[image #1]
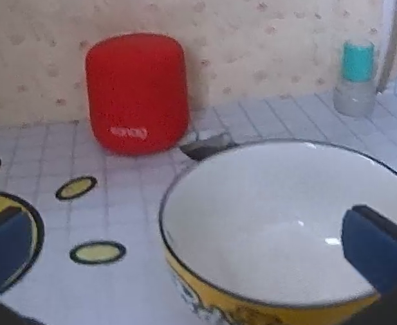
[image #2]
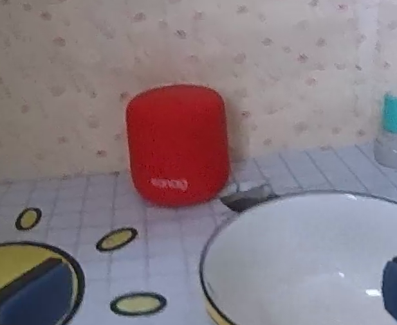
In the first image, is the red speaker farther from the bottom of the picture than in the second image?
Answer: Yes.
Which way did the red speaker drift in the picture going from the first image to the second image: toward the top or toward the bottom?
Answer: Toward the bottom.
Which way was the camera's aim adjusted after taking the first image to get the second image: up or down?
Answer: Up.
